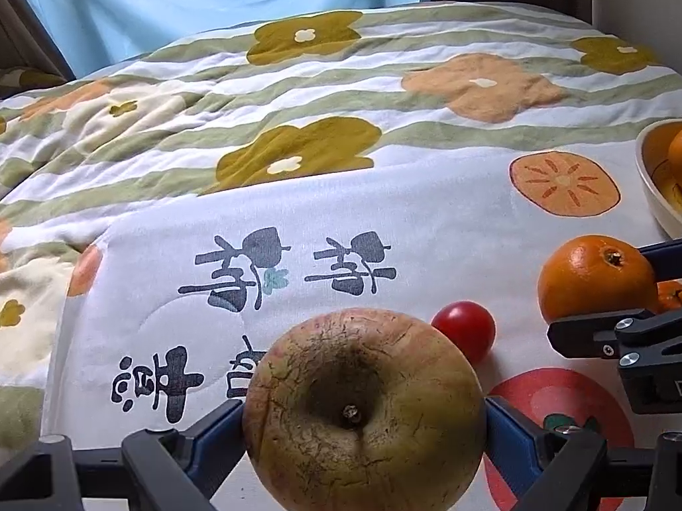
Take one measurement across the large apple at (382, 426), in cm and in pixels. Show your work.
Actual span ~ 6.5 cm
Edges: (245, 403), (483, 444)
Apparent span = sqrt((483 - 245)**2 + (444 - 403)**2) = 242 px
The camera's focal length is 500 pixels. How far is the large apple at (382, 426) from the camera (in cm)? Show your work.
Distance from the camera = focal length * actual span / apparent span = 500 * 6.5 / 242 = 13.4 cm
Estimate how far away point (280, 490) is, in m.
0.123
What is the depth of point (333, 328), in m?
0.133
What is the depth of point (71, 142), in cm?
83.1
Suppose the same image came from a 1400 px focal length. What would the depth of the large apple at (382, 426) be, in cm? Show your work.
Distance from the camera = focal length * actual span / apparent span = 1400 * 6.5 / 242 = 37.6 cm
